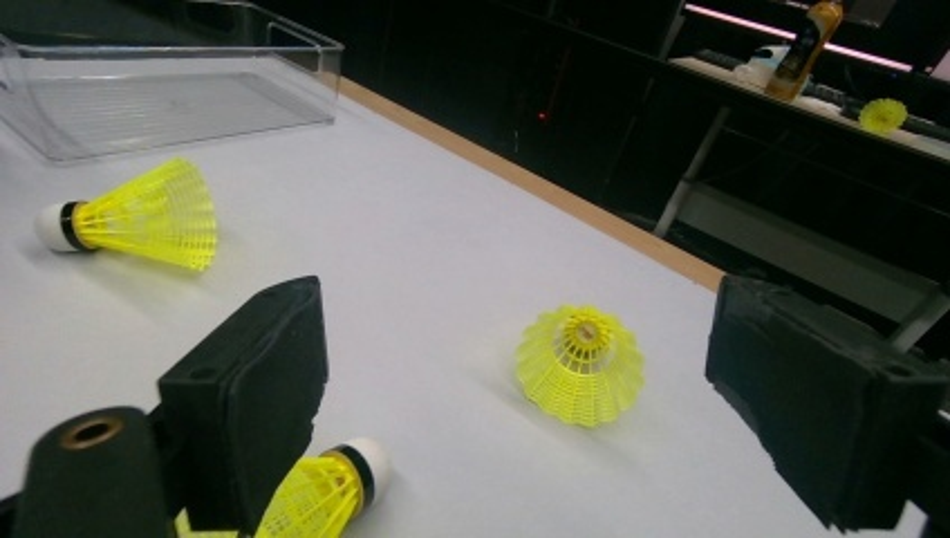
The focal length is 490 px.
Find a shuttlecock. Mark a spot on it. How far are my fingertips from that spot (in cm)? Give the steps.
Where the fingertips would meet: at (512, 297), depth ≈ 11.2 cm
Shuttlecock: at (579, 353), depth ≈ 29.7 cm
Forward = object depth - fingertip depth = 29.7 - 11.2 = 18.5 cm
Right of the fingertips ≈ 5.5 cm
Down from the fingertips ≈ 4.5 cm
Total distance = √(forward² + right² + down²) = √(18.5² + 5.5² + 4.5²) = 19.8 cm
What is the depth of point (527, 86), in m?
1.82
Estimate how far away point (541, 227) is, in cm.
43.8
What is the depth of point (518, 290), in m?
0.35
